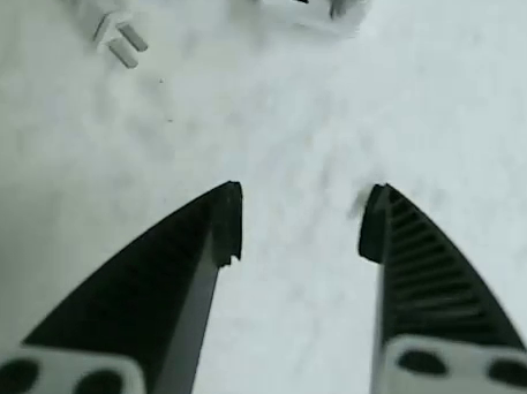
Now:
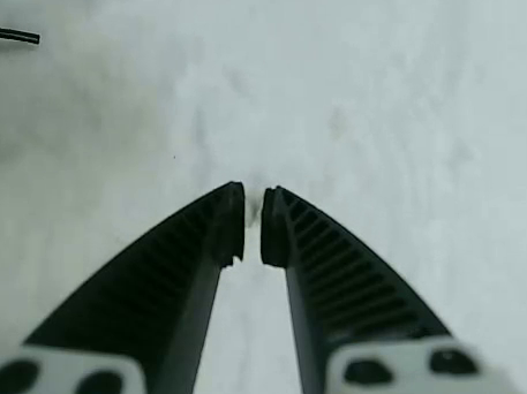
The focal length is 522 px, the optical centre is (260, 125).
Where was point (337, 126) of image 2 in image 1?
[438, 199]
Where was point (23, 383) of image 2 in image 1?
on the gripper
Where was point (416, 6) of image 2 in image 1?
out of view
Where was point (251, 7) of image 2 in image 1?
[399, 82]
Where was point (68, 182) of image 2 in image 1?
[208, 188]
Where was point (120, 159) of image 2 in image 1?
[254, 181]
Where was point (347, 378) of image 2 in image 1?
on the gripper
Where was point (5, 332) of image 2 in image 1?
hidden
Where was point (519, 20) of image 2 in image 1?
out of view
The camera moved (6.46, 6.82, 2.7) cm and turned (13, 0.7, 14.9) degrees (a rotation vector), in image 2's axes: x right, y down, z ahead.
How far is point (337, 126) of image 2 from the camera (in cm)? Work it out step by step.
Same point in image 1: (438, 199)
Lens distortion: small
Corrected for the turn = (438, 199) rotated by (-13, -0.7, -14.9) degrees = (469, 273)
Shift in y = 273 - 126 = 147 px
Pixels from centre = 273 - 125 = 148 px
Depth = (focal length × move down - pixels from centre × move ahead) / shift = (522 × 6.82 - 148 × 2.7) / 147 = (3560.04 - 399.6) / 147 = 3160.44 / 147 = 21.5 cm
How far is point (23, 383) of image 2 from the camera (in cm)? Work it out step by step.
Same point in image 1: it moves with the camera, so can't triangulate
Estimated depth ≈ 7.0 cm
